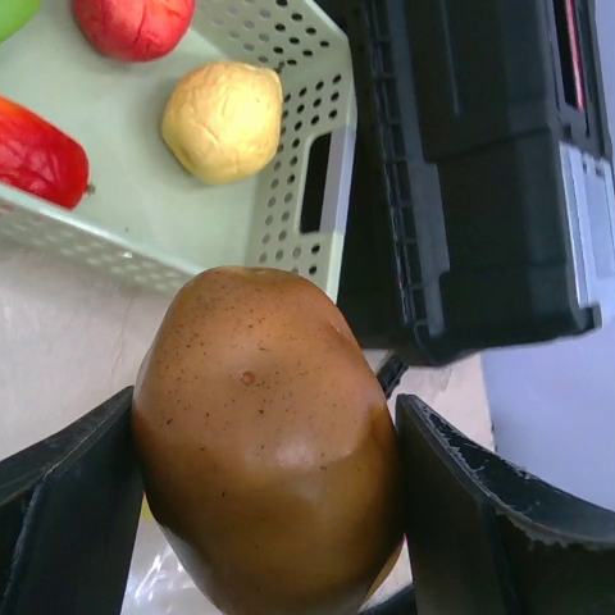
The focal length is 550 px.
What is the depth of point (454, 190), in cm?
36.3
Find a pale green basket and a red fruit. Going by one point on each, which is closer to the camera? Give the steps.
Pale green basket: at (162, 227), depth ≈ 35.6 cm
Red fruit: at (135, 28), depth ≈ 29.2 cm
Comparison: 29.2 < 35.6
Closer: red fruit
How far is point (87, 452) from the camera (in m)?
0.10
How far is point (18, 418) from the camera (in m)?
0.28
